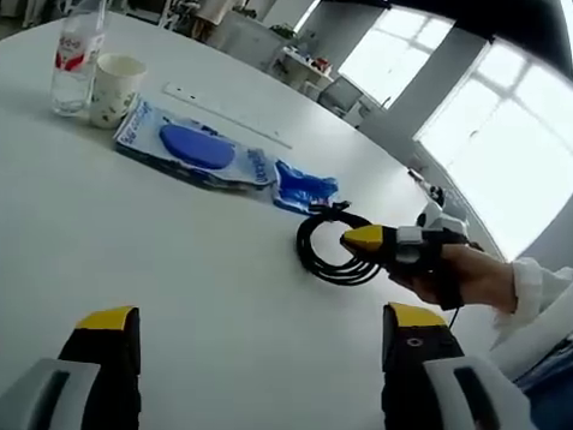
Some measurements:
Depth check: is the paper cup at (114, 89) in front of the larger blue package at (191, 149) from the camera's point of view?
yes
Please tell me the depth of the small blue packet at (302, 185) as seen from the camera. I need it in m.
0.40 meters
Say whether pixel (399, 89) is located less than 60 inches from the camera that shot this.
no
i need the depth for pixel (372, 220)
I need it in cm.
53 centimeters
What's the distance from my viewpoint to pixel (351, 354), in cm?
25 centimeters
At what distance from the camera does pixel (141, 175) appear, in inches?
9 inches
